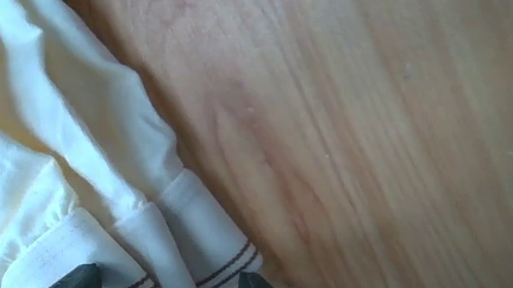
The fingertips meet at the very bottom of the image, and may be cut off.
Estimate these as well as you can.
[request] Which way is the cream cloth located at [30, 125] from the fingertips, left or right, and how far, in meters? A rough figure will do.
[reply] 0.04 m to the left
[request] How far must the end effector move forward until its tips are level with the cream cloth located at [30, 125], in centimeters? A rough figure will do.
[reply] 3 cm
